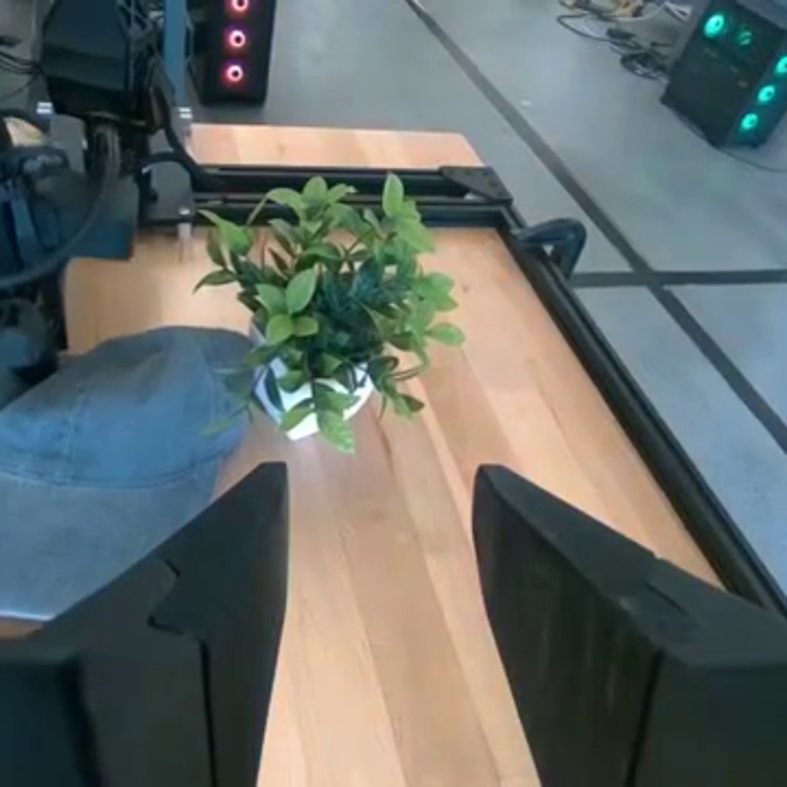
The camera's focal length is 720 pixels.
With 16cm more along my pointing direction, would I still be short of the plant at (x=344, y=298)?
Yep.
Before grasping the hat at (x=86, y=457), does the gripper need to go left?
Yep.
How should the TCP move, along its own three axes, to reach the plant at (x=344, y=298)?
0.4cm to the right; 3.8cm down; 31.0cm forward.
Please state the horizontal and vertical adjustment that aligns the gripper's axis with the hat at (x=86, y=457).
14.6cm to the left; 12.5cm down.
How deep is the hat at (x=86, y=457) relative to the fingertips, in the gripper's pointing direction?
27.8cm.
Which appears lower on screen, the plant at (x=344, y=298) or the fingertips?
The fingertips.
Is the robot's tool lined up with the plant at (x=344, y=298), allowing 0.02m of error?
Nope.
